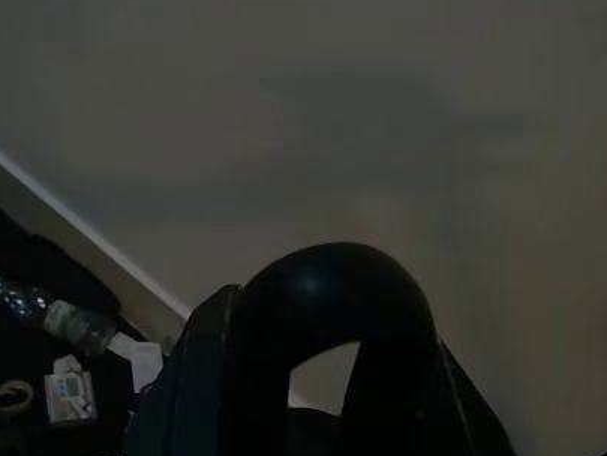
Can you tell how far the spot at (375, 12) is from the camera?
Somewhere near 60.2 centimetres.
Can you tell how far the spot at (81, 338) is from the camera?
Somewhere near 86.0 centimetres.
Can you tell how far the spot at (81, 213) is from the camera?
Somewhere near 93.2 centimetres.
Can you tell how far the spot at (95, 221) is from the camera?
Somewhere near 92.6 centimetres.
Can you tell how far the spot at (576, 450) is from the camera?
Somewhere near 71.9 centimetres.
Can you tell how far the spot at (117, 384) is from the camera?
Somewhere near 87.1 centimetres.
